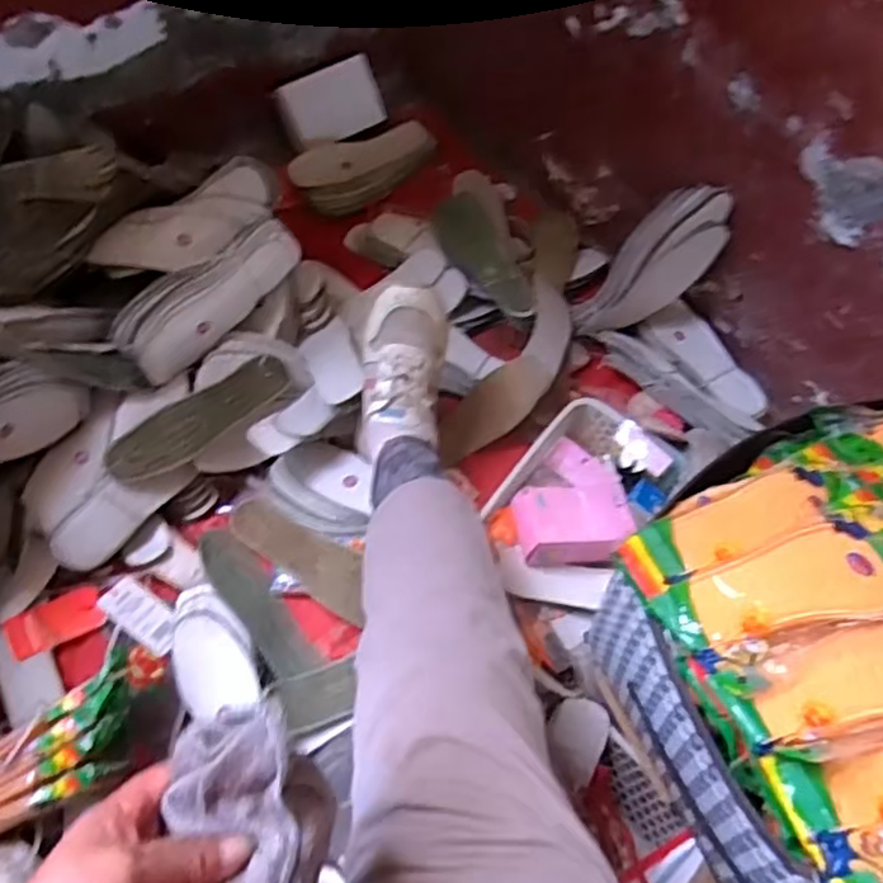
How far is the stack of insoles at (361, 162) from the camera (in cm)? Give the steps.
Endpoints: (294, 186), (435, 140)
True size ≈ 22.4 cm
Apparent size = sqrt((435 - 294)^2 + (186 - 140)^2) = 148 px
Focal length ≈ 770 px
Depth = focal length * true size / apparent size = 770 * 22.4 / 148 = 116.5 cm
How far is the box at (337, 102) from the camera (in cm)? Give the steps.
Endpoints: (285, 123), (378, 86)
True size ≈ 15.3 cm
Apparent size = sqrt((378 - 285)^2 + (123 - 86)^2) = 100 px
Depth = focal length * true size / apparent size = 770 * 15.3 / 100 = 117.8 cm
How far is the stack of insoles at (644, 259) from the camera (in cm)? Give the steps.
Endpoints: (581, 334), (727, 189)
True size ≈ 25.8 cm
Apparent size = sqrt((727 - 581)^2 + (334 - 189)^2) = 206 px
Depth = focal length * true size / apparent size = 770 * 25.8 / 206 = 96.4 cm
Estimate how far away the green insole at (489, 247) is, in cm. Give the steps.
Endpoints: (441, 201), (532, 315)
True size ≈ 19.2 cm
Apparent size = sqrt((532 - 441)^2 + (315 - 201)^2) = 146 px
Depth = focal length * true size / apparent size = 770 * 19.2 / 146 = 101.3 cm
